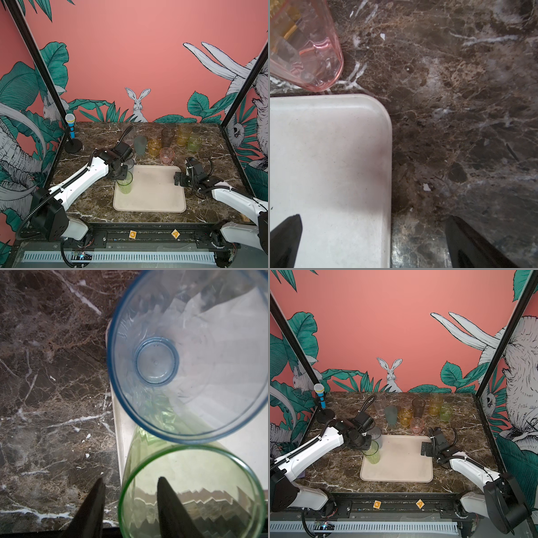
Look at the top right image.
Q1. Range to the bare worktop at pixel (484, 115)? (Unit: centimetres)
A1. 16.1 centimetres.

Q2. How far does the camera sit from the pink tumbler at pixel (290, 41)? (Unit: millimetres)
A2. 86 millimetres.

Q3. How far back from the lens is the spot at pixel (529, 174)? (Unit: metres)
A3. 0.154 metres.

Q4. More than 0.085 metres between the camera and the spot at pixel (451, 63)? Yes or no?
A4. Yes.

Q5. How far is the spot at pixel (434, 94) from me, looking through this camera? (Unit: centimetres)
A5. 16.2 centimetres.

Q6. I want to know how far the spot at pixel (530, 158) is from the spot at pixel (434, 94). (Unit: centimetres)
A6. 9.6 centimetres.

